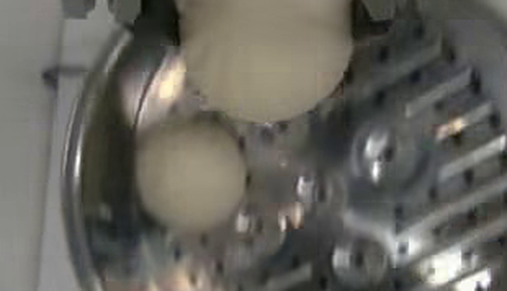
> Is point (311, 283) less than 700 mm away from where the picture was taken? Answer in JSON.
{"estimate": true}
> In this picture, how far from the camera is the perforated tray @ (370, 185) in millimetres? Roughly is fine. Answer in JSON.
{"estimate_mm": 348}
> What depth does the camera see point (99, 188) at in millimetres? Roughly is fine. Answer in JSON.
{"estimate_mm": 347}
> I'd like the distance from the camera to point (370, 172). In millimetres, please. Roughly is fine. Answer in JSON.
{"estimate_mm": 347}
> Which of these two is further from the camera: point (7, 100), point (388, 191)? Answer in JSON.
{"estimate": "point (7, 100)"}
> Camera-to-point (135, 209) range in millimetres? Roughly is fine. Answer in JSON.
{"estimate_mm": 374}
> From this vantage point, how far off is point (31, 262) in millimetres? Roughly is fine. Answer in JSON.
{"estimate_mm": 606}
